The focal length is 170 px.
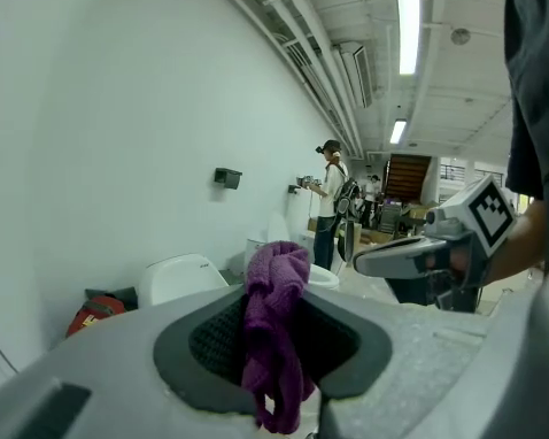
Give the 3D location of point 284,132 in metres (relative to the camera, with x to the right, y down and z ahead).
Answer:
(0.112, -0.966, 1.780)

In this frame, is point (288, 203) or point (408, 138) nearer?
point (288, 203)

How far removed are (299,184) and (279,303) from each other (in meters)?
2.184

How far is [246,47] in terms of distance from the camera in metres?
1.041

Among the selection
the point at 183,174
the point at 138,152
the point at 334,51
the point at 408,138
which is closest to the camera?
the point at 138,152

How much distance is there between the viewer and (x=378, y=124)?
124.55 inches

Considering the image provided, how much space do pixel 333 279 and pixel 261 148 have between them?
1.274 metres

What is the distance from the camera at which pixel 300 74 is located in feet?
5.494

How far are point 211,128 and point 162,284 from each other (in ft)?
3.232

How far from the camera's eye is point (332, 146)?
1.868m

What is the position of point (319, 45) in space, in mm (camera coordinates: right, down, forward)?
(469, -1729, 1210)

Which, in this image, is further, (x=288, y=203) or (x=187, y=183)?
(x=288, y=203)

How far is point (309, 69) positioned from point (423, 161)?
457.1 centimetres

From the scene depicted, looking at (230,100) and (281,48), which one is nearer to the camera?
(230,100)

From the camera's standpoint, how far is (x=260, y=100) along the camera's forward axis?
1350 mm

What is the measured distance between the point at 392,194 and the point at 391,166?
0.867 meters

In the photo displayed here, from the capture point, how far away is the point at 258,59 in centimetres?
119.1

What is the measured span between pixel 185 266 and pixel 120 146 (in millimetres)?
669

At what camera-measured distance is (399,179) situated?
4450 mm

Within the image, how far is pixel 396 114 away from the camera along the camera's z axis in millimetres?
2569

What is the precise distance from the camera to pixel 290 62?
1.481 m

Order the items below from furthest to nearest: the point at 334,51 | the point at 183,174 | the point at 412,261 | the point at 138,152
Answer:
the point at 334,51 → the point at 183,174 → the point at 138,152 → the point at 412,261

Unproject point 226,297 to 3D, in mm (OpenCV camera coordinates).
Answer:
(-27, 45, 94)
